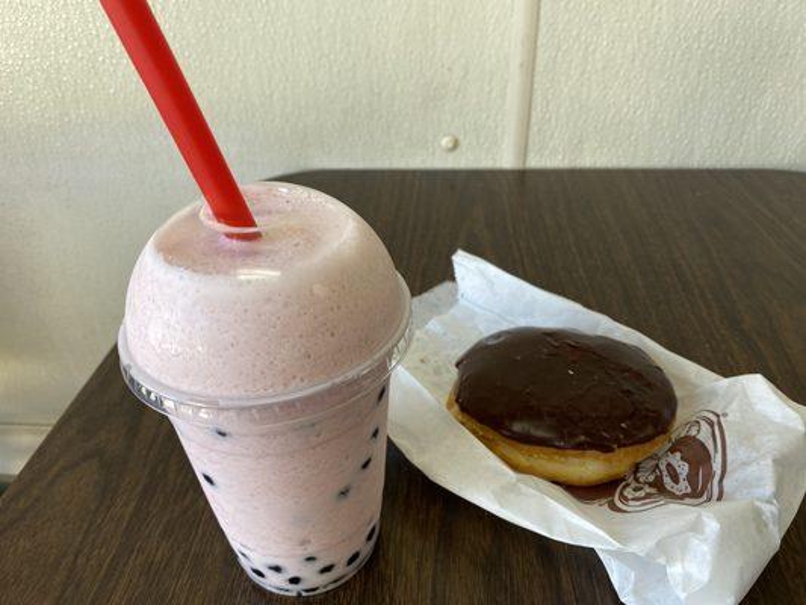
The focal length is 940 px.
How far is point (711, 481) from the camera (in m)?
0.40
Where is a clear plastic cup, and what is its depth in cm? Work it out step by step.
Position in the image: (291, 463)
Opposite edges: (124, 321), (372, 542)
Size in pixels = sqrt((372 - 124)^2 + (542 - 321)^2) = 332 px
Actual size ≈ 12.1 cm
Distance from the camera = focal length * actual size / size in pixels = 940 * 12.1 / 332 = 34.3 cm
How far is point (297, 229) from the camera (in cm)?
34.1
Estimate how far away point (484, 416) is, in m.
0.42
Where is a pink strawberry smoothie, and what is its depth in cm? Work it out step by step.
Position in the image: (274, 374)
Opposite edges: (244, 186), (313, 592)
Size in pixels = sqrt((313 - 244)^2 + (592 - 186)^2) = 412 px
Actual size ≈ 14.3 cm
Distance from the camera = focal length * actual size / size in pixels = 940 * 14.3 / 412 = 32.6 cm
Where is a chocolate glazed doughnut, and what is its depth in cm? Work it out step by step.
Position in the image: (563, 401)
Opposite edges: (457, 383), (672, 422)
Size in pixels = sqrt((672 - 457)^2 + (422 - 383)^2) = 219 px
Actual size ≈ 9.6 cm
Distance from the camera = focal length * actual size / size in pixels = 940 * 9.6 / 219 = 41.2 cm
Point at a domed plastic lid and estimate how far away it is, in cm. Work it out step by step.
Position in the image: (260, 304)
Opposite edges: (121, 331), (399, 277)
Size in pixels = sqrt((399 - 121)^2 + (331 - 277)^2) = 283 px
Actual size ≈ 9.6 cm
Distance from the camera = focal length * actual size / size in pixels = 940 * 9.6 / 283 = 31.9 cm
